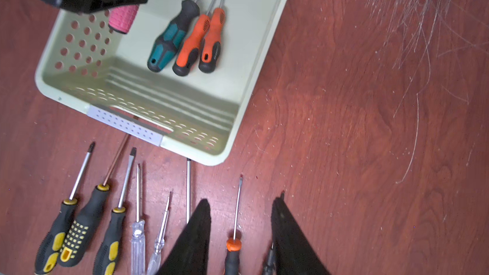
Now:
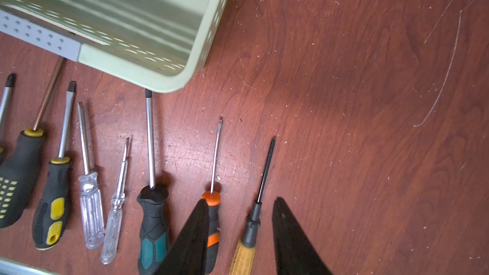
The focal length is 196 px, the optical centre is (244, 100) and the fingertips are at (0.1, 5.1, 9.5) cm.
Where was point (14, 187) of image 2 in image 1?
[85, 231]
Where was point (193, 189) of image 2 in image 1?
[219, 236]
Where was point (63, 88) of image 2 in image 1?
[127, 153]
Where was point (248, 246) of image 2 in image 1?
out of view
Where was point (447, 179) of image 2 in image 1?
[433, 230]
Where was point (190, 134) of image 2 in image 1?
[217, 188]
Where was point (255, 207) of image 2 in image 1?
[270, 253]
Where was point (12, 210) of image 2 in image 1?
[80, 252]
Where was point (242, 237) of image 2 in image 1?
out of view
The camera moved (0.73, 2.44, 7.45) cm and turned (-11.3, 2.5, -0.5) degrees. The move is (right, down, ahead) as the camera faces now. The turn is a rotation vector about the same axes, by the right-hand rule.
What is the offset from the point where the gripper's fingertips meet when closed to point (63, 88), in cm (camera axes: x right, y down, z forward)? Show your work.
In image 1: (127, 153)
Lens distortion: small
With the camera's turn undone = (127, 153) rotated by (11.3, -2.5, 0.5) degrees = (119, 113)
Shift in x = 119 − 63 = 56 px
Pixels from centre = 119 − 244 = -125 px
Depth = (focal length × move right − pixels from centre × move ahead) ÷ shift = (196 × 0.73 − (-125) × 7.45) ÷ 56 = (143.08 − (-931.25)) ÷ 56 = 1074.33 ÷ 56 = 19.2 cm
Right of the camera = (x − centre x) × depth ÷ focal length = (63 − 244) × 19.2 ÷ 196 = -17.7 cm
Down from the camera = (y − centre y) × depth ÷ focal length = (88 − 100) × 19.2 ÷ 196 = -1.2 cm
From the fingertips = (right, down, depth) − fingertips = (-17.7, -1.2, 19.2) − (0.1, 5.1, 9.5) = (-17.8, -6.3, 9.7) cm
If I closed now, would that point be between the fingertips? no
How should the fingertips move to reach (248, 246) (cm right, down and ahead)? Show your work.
In image 1: out of view, so can't triangulate
Estimated depth ≈ 20.5 cm
Right of the camera ≈ 0.4 cm
Down from the camera ≈ 14.3 cm
From the fingertips = (right, down, depth) − fingertips = (0.4, 14.3, 20.5) − (0.1, 5.1, 9.5) = (0.3, 9.2, 11.0) cm
If I closed now, would that point be between the fingertips? no
